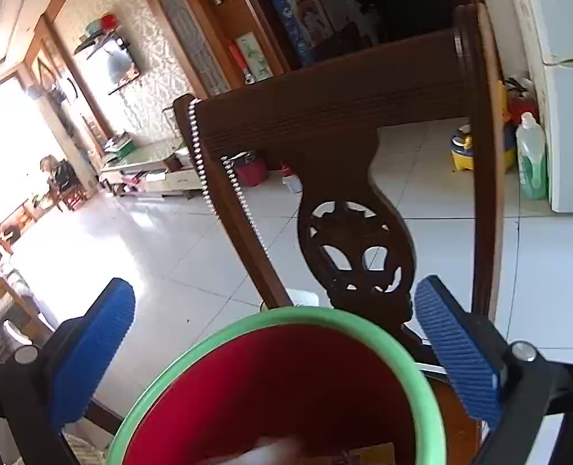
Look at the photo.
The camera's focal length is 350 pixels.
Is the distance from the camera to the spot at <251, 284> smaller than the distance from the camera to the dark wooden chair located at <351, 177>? No.
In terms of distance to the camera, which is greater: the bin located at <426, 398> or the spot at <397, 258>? The spot at <397, 258>.
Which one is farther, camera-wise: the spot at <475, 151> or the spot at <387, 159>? The spot at <387, 159>.
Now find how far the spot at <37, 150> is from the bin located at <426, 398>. 549.5 cm.
